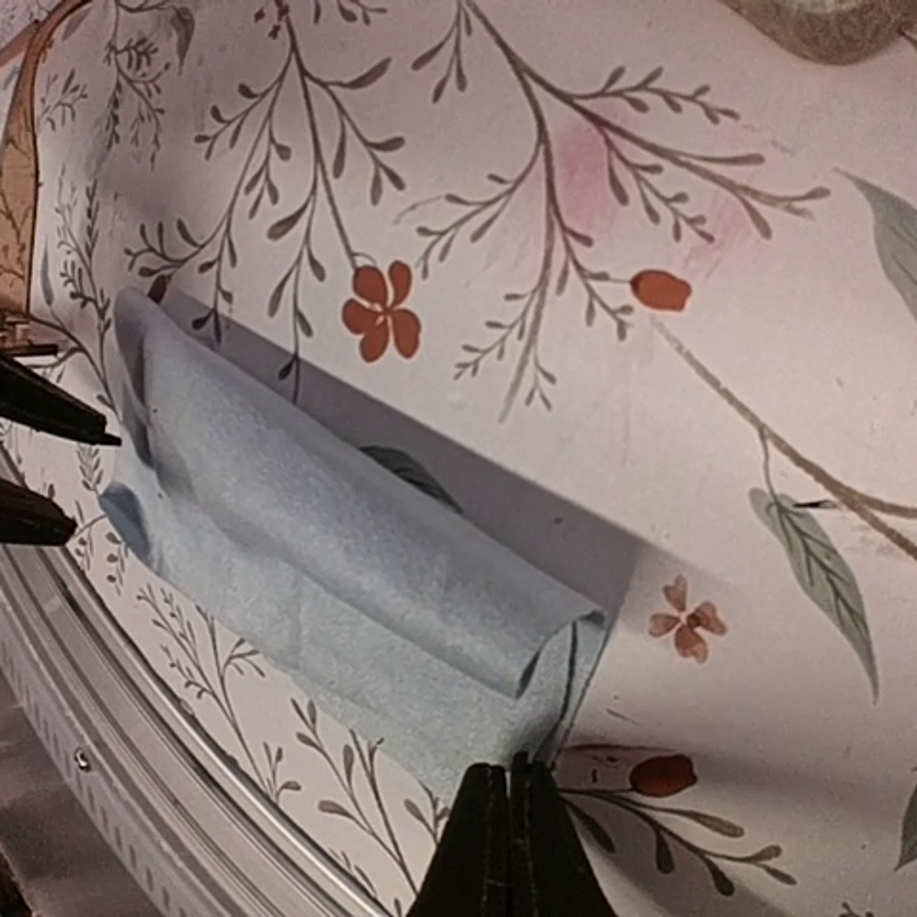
In the wrist camera image, the vertical offset of the cloth @ 444,648 from the gripper's pointing line is three centimetres up.
With respect to the gripper tips, the lateral displacement of the cloth @ 444,648 is one centimetre left.
